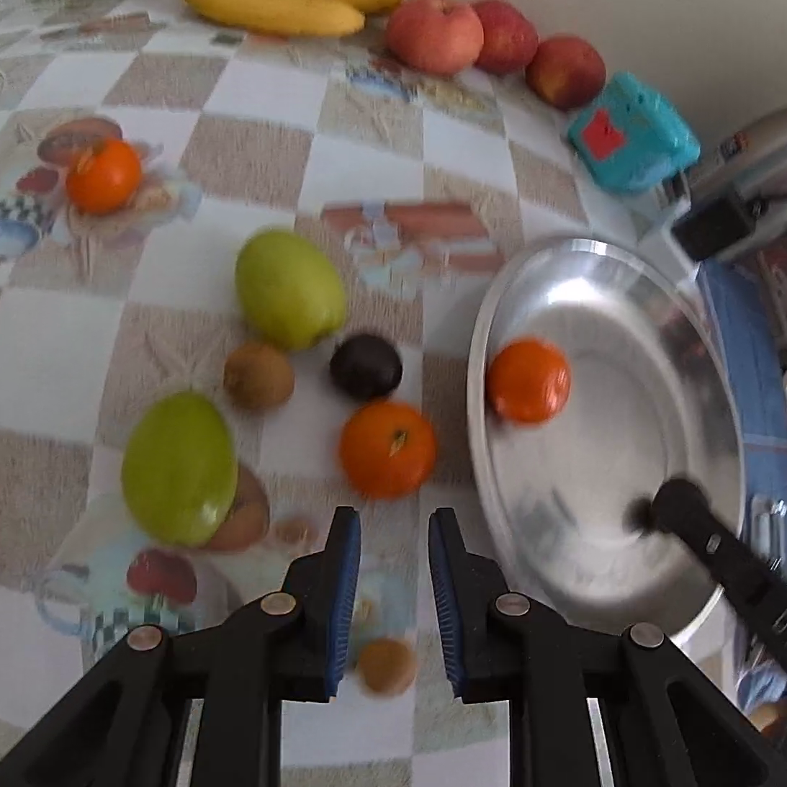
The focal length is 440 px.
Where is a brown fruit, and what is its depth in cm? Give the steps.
Pixel: (256, 372)
Endpoints: (224, 376), (294, 376)
Size in pixels = 294 - 224 = 70 px
Physical size ~ 2.5 cm
Distance from the camera = focal length * physical size / size in pixels = 440 * 2.5 / 70 = 15.7 cm
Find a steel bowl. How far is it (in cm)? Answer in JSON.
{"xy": [648, 411], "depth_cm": 25.1}
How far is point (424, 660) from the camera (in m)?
0.162
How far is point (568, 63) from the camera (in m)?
0.282
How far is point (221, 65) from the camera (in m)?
0.203
